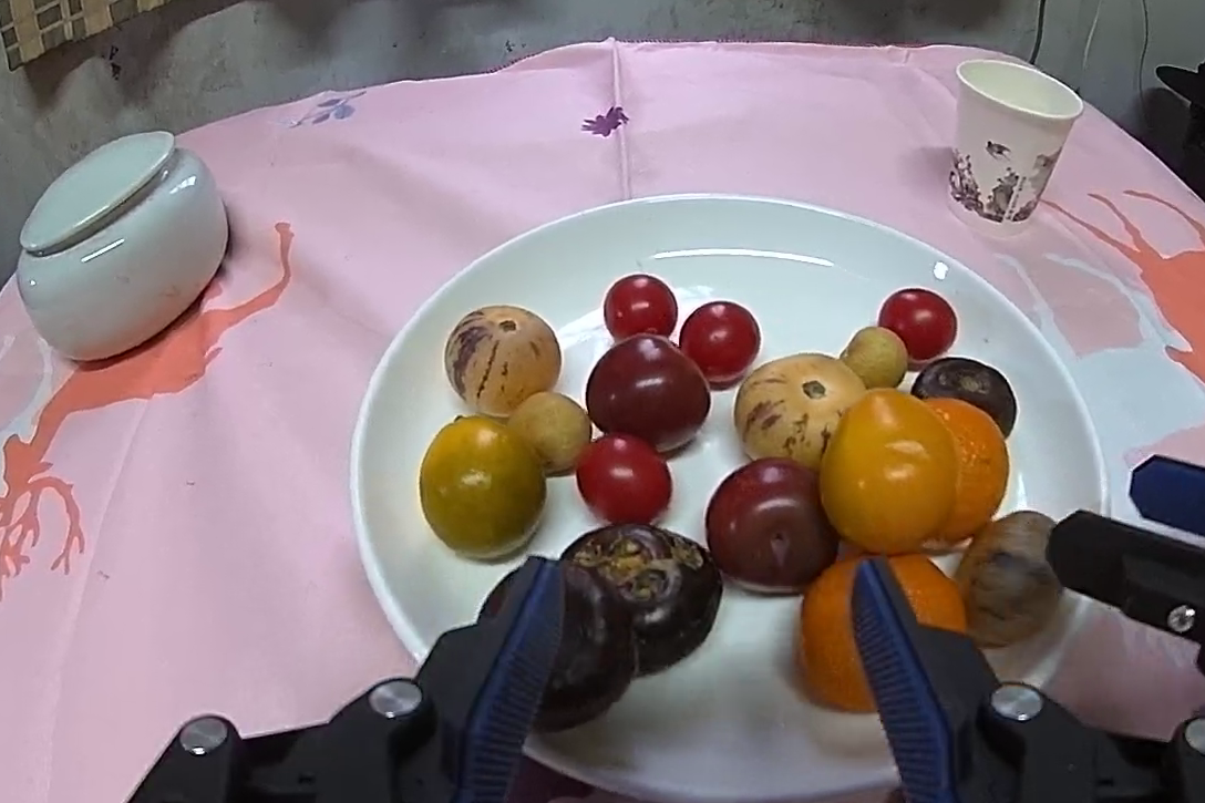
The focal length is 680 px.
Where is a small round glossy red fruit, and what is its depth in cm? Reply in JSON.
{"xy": [638, 304], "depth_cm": 25.7}
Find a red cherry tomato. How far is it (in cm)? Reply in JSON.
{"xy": [626, 484], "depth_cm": 19.9}
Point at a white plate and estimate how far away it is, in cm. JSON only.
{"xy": [718, 734], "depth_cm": 16.6}
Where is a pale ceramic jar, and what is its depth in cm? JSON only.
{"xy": [140, 204], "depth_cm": 24.4}
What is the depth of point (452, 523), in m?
0.186
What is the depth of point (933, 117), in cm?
43.2
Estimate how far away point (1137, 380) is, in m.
0.273
